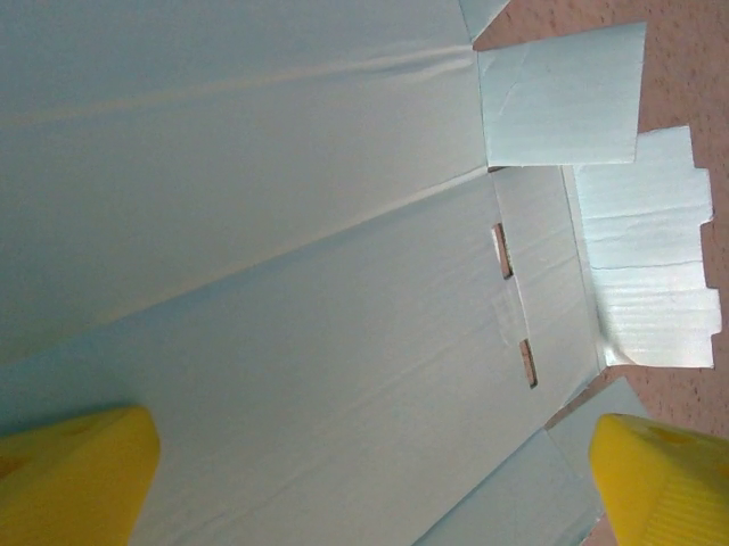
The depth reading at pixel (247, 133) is 0.106 meters.
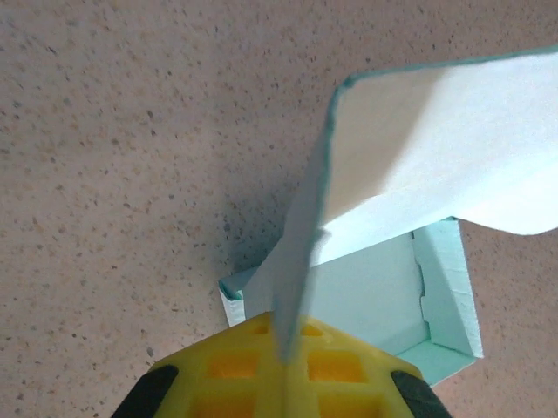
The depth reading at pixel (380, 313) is 0.245 meters.
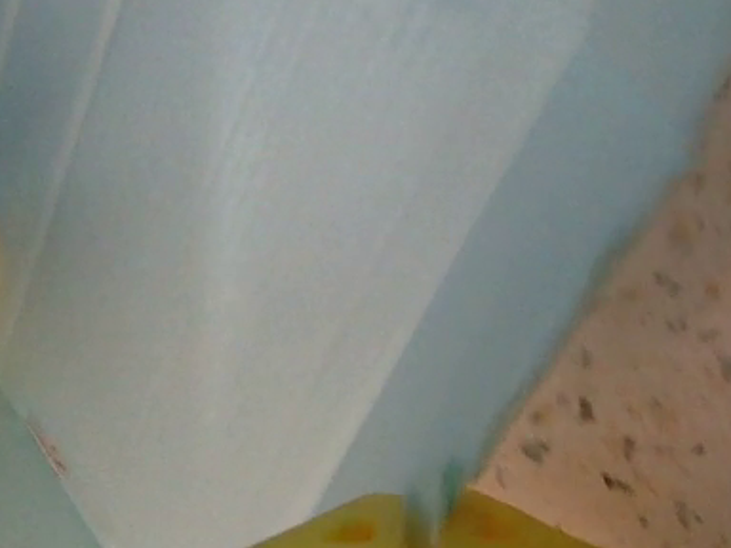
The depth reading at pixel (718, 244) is 0.087 meters.
